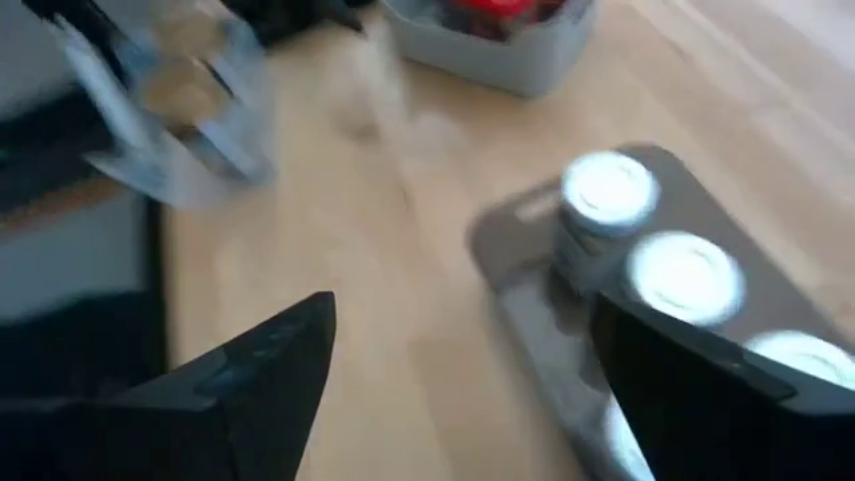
Input: which way to nudge the arm for the white lid at (684, 274), left or right
Output: In the photo, the white lid at (684, 274) is found to the right of the gripper.
Input: Say whether the white-lidded jar at (609, 186) is less than 9 centimetres from the pincer tips.
Output: No
Input: Looking down the gripper's axis, how far ahead of the tips is the white lid at (684, 274), in centimeters?
Output: Only counting the approach direction, the white lid at (684, 274) is forward of the fingertip plane by 8.9 centimetres.
